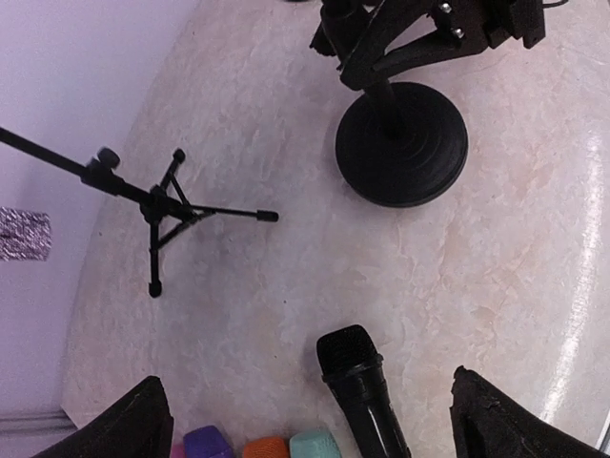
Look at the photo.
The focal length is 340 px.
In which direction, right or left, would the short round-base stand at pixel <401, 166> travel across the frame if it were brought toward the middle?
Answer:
left
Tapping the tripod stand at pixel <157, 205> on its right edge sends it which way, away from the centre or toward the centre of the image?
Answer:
away from the centre
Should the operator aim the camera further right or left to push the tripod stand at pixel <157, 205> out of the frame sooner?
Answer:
right
